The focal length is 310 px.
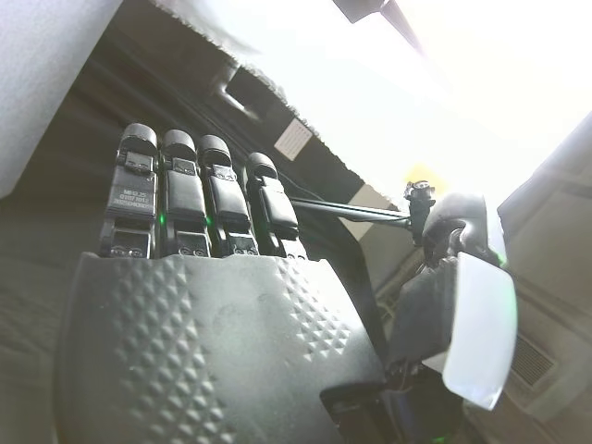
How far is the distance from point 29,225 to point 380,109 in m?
0.533

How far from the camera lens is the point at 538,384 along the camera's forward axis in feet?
4.455

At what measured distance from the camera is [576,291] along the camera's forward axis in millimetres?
1340

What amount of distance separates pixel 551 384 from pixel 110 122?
1850 mm

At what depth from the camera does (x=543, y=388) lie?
1341 millimetres

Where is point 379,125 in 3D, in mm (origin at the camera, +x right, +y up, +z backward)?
(121, 194, -503)

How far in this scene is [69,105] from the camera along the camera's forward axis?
0.518m

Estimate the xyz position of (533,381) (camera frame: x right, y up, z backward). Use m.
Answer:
(1.043, -0.631, -1.374)

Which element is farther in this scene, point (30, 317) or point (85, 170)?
point (85, 170)

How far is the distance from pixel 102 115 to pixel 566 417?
1.929 metres

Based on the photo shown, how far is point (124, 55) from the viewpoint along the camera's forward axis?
0.633 metres

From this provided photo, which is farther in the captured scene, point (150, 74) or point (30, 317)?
point (150, 74)

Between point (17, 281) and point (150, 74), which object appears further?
point (150, 74)

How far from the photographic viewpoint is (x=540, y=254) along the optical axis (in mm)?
1487

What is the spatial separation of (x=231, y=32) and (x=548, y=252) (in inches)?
66.16

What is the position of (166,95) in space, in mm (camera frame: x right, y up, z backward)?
(-312, 334, -684)

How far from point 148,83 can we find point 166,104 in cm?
5.4

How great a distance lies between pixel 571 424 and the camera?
1.259 meters

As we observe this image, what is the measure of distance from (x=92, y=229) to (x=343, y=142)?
42.6cm

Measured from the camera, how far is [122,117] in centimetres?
58.8

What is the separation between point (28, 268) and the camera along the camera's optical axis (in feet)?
1.236
